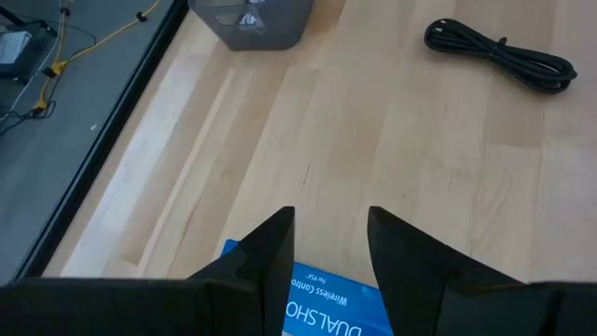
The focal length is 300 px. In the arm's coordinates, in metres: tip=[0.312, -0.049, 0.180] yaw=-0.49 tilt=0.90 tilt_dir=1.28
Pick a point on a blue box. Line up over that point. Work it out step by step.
Blue box: at (326, 303)
Spot straight below the gripper: (359, 281)
Error right in the picture: about -0.025 m
Error up in the picture: about -0.013 m
Picture right, in the arm's axes = (cos(yaw), sin(yaw)) = (cos(-0.49), sin(-0.49)) = (0.882, -0.471)
Picture up, in the arm's axes = (-sin(yaw), cos(yaw)) = (0.471, 0.882)
Move = error right * picture right + error up * picture up = -0.025 * (0.882, -0.471) + (-0.013) * (0.471, 0.882) = (-0.028, 0.000) m
Target = tip + move = (0.312, -0.049) + (-0.028, 0.000) = (0.284, -0.049) m
Distance to move = sqrt((-0.028)^2 + 0.000^2) = 0.028 m
Already lined up (within 0.02 m)? 0.028 >= 0.02, so no
